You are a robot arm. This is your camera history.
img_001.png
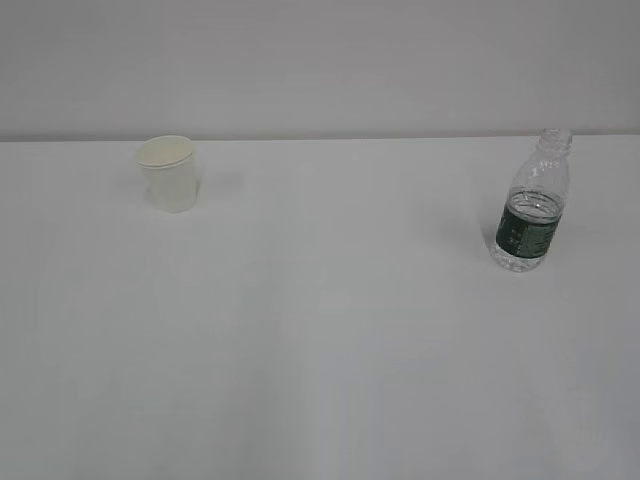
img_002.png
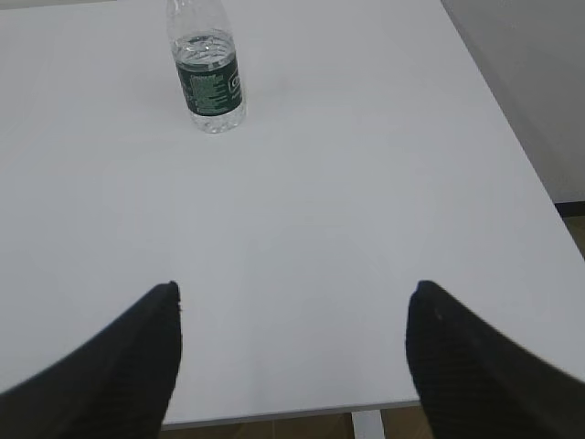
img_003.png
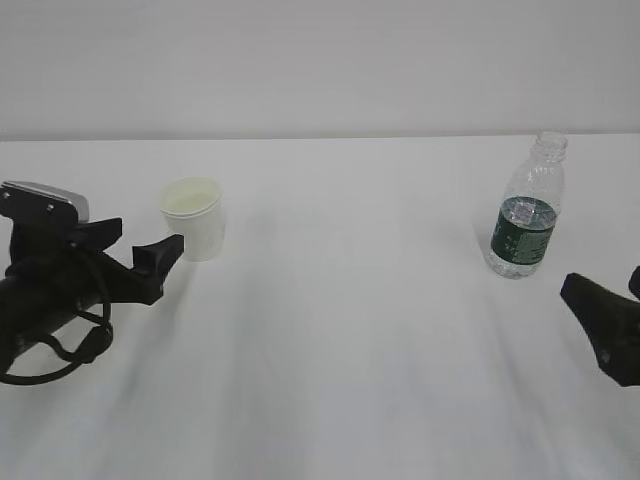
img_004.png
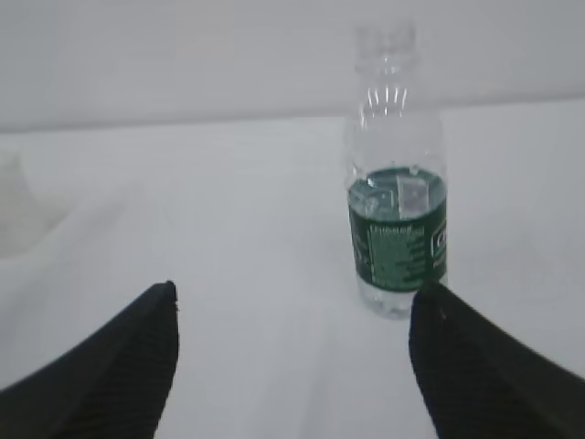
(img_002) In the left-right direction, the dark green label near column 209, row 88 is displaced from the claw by 72 mm left.
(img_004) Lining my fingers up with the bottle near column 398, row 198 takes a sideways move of 64 mm right.
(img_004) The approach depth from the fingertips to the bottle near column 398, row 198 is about 134 mm.
